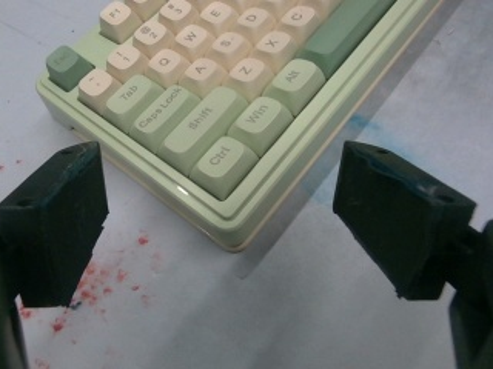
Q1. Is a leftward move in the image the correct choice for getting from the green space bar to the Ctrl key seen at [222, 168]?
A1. yes

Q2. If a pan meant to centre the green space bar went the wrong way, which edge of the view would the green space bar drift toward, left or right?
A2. right

